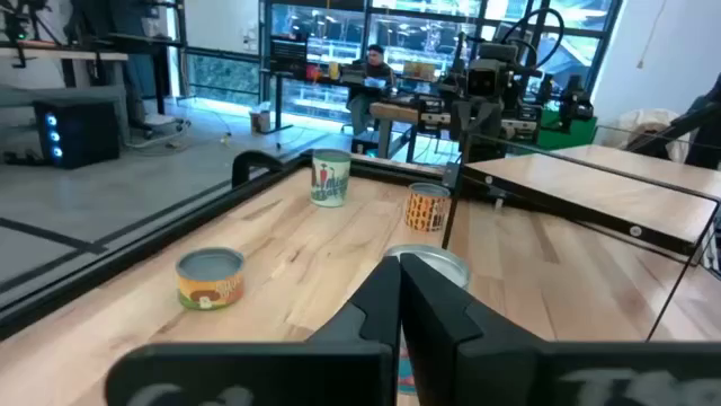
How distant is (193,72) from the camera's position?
447.5 centimetres

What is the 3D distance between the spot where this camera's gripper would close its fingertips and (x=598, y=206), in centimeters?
27.0

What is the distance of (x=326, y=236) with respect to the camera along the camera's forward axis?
511 mm

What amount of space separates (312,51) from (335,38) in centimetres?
29.5

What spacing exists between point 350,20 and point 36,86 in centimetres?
282.7

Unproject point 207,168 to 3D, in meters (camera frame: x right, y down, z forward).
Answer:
(-1.291, -0.314, 3.007)

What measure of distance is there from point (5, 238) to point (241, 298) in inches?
84.21

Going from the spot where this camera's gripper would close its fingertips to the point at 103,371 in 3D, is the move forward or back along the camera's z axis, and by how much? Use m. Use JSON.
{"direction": "forward", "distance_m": 0.157}

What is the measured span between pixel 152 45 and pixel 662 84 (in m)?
4.785

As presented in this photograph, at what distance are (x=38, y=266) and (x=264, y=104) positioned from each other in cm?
314.7

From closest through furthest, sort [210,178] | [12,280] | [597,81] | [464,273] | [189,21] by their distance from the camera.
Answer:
[464,273] < [12,280] < [210,178] < [597,81] < [189,21]

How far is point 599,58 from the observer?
3378mm

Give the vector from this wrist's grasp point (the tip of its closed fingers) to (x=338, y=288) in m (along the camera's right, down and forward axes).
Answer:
(-0.038, 0.070, 0.291)

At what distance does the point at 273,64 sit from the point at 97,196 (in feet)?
7.578

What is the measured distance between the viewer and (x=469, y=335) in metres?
0.060

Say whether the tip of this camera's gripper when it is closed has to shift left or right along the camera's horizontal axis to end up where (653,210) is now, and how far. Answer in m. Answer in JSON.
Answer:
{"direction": "right", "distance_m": 0.243}

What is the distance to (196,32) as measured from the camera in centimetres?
429.0

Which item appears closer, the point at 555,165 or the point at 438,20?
the point at 555,165

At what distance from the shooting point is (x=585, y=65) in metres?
3.447

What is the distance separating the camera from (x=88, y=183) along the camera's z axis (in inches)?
97.25

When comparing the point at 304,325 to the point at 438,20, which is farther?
the point at 438,20

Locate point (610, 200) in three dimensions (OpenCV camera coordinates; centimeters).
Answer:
(22.2, -0.6, 32.7)

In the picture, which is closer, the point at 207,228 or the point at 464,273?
the point at 464,273

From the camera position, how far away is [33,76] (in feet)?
9.586

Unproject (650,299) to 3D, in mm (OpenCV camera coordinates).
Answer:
(363, 117, 457)

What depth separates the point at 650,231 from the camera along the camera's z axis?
0.275 metres

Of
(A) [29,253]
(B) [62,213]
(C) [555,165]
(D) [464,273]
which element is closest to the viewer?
(D) [464,273]
